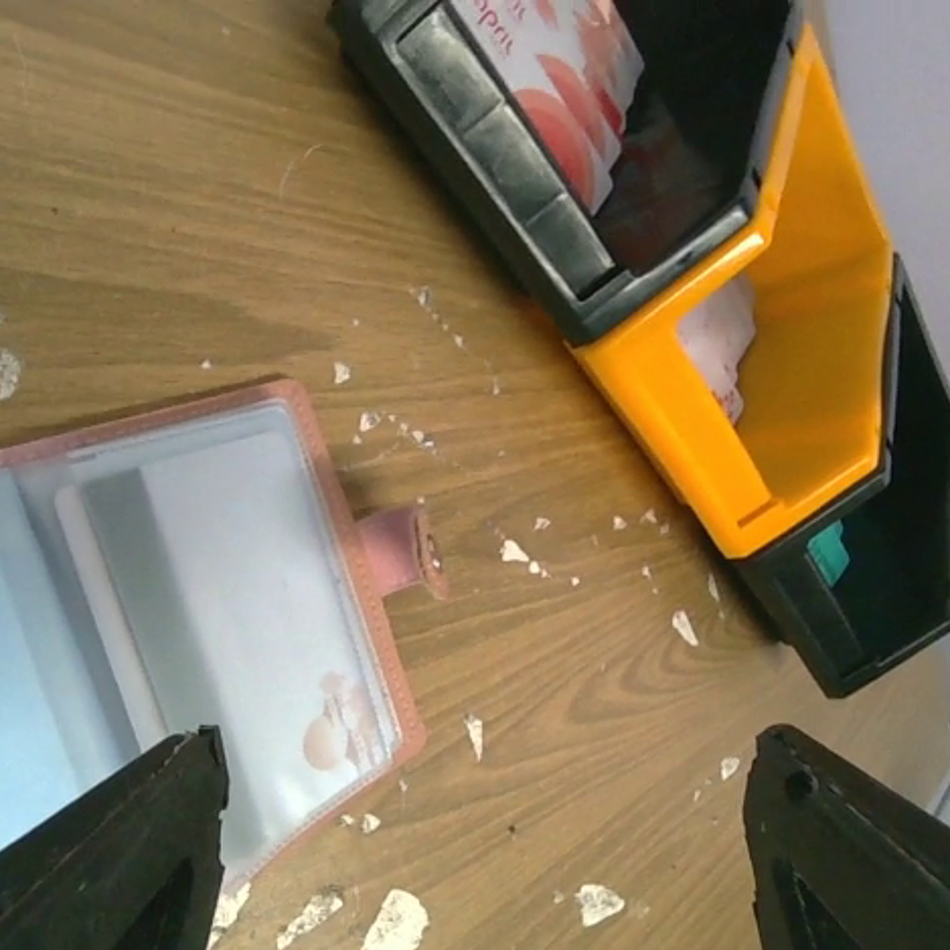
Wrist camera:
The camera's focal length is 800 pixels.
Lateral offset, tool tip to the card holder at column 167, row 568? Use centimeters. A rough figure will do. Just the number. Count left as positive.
+6
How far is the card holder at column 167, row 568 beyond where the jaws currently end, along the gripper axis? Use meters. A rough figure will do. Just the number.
0.07
